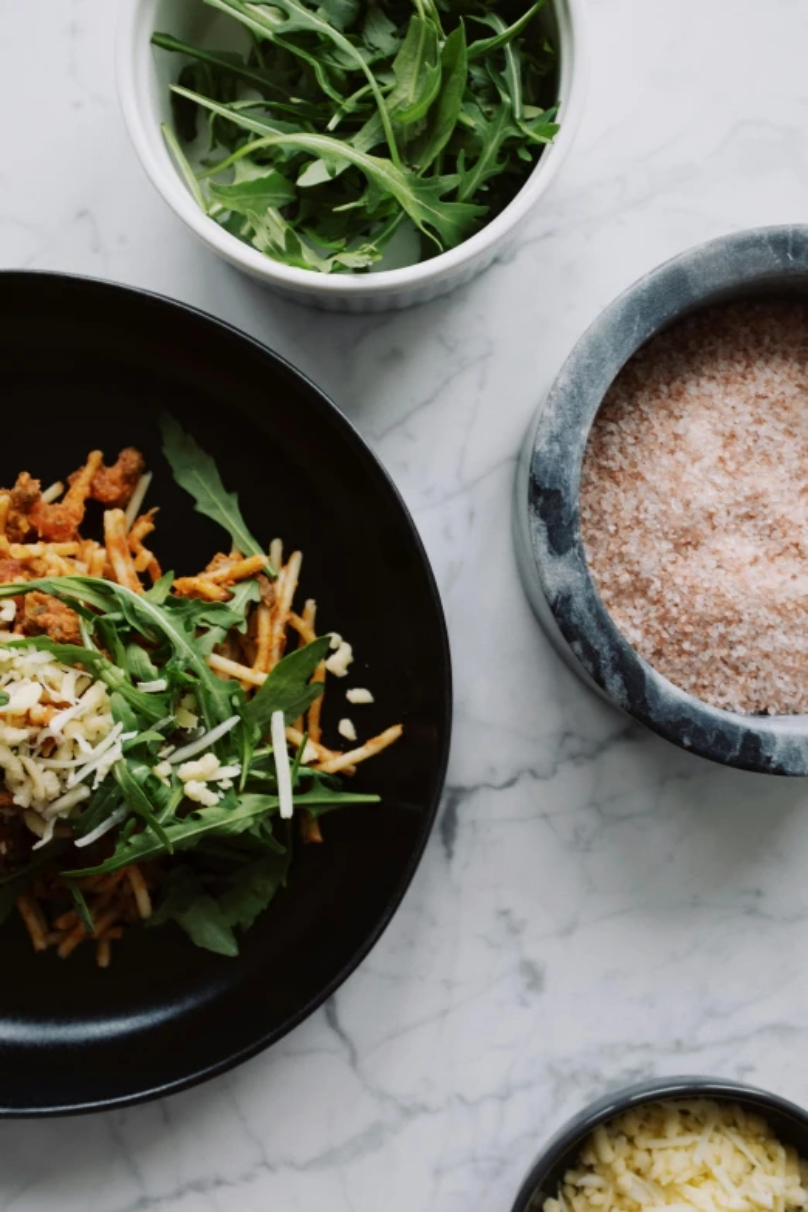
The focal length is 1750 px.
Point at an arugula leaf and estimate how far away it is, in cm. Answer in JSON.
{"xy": [215, 827], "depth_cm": 46.7}
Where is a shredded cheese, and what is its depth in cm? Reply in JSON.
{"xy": [282, 765], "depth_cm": 47.4}
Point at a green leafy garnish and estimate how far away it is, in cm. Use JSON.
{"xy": [206, 485], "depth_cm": 49.5}
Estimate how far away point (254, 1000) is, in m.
0.50
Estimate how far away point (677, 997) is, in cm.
52.6
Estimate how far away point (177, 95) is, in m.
0.47
